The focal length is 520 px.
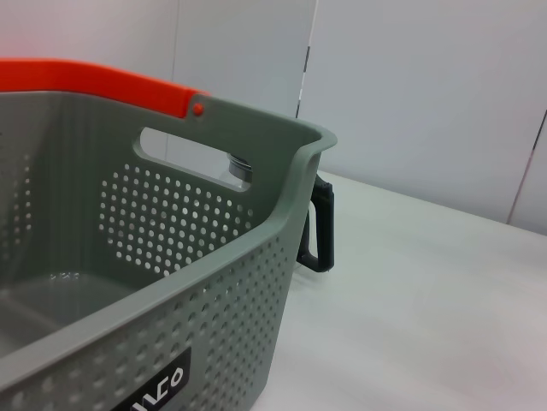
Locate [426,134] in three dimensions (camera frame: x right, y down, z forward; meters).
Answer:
(0.259, -0.121, 0.853)

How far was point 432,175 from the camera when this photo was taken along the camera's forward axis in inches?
34.21

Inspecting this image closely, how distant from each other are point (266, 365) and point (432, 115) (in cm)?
61.3

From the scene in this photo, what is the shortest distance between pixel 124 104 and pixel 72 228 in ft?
0.40

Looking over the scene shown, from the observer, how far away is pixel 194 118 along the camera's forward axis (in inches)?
15.41

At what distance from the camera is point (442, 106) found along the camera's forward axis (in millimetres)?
832

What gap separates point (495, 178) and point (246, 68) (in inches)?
16.96

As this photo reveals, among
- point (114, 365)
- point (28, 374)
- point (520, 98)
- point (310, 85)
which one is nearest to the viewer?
point (28, 374)

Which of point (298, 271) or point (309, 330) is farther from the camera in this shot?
point (298, 271)

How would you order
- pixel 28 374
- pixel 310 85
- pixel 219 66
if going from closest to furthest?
pixel 28 374 < pixel 219 66 < pixel 310 85

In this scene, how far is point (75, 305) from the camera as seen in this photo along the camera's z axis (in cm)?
43.7

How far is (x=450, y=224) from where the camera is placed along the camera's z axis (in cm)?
76.1

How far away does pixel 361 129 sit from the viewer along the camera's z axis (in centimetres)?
89.3

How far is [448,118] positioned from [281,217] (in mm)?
645

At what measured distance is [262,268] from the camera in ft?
0.93

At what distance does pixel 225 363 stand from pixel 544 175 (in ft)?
2.31

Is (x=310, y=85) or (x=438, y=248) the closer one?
(x=438, y=248)

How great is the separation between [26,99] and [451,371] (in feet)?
1.32

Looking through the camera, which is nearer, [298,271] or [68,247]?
[68,247]

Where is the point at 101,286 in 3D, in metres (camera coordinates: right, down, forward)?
(-0.147, 0.068, 0.462)

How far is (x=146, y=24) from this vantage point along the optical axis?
0.52 metres

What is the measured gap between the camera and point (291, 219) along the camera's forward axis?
0.921 ft

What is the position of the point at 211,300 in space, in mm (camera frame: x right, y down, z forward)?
(-26, 42, 238)
